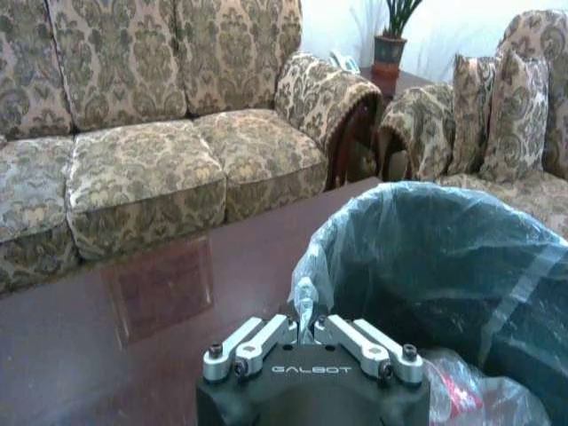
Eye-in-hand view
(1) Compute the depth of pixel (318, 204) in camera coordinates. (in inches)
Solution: 38.6 in or so.
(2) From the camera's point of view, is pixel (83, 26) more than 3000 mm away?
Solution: No
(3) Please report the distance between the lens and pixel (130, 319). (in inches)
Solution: Maybe 24.6 in.
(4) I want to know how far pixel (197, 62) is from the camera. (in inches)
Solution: About 62.0 in from the camera.
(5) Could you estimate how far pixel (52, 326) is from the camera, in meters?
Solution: Pixel (52, 326) sits about 0.604 m away.
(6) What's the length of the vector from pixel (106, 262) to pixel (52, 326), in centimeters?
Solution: It comes to 45.4 cm.
